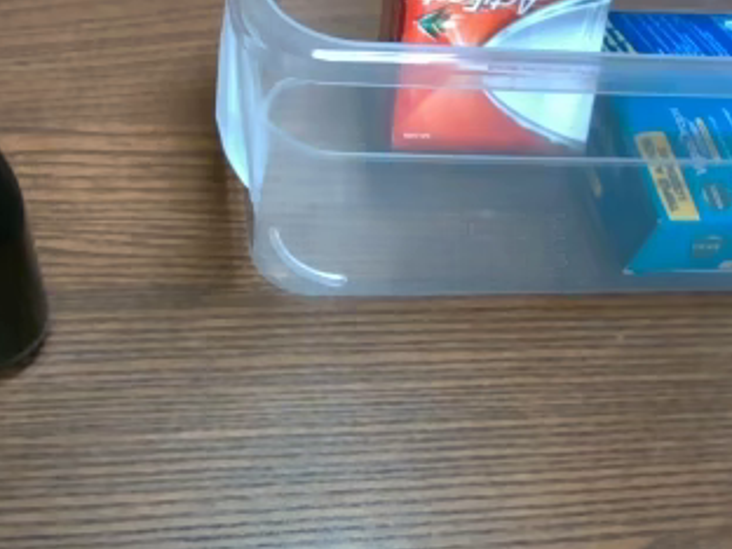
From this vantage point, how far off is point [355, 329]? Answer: It's about 0.235 m away.
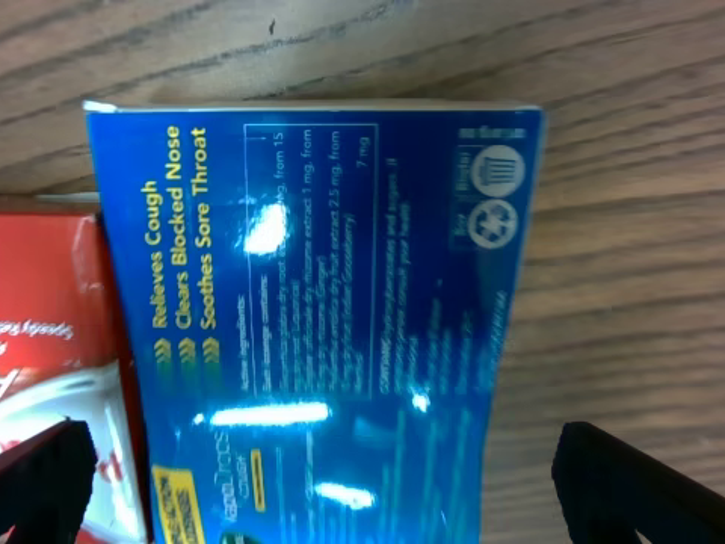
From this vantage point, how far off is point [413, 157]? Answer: It's about 0.090 m away.
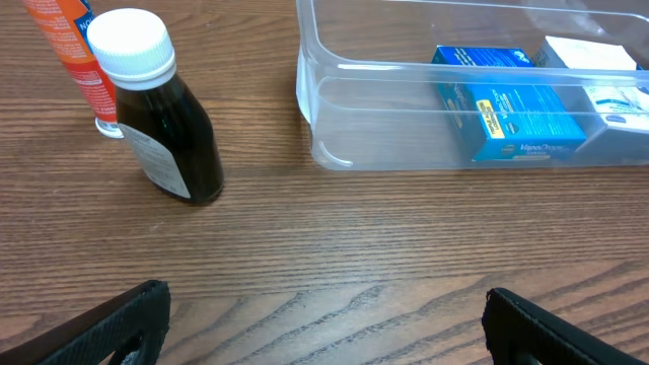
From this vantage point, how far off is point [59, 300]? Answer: It's about 0.173 m away.
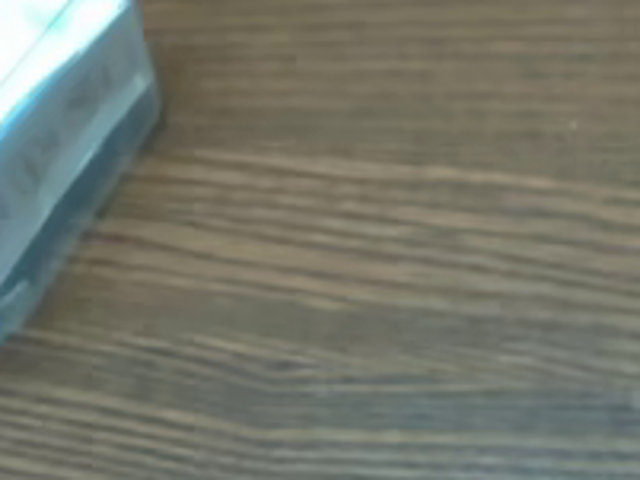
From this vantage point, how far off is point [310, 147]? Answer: It's about 0.313 m away.
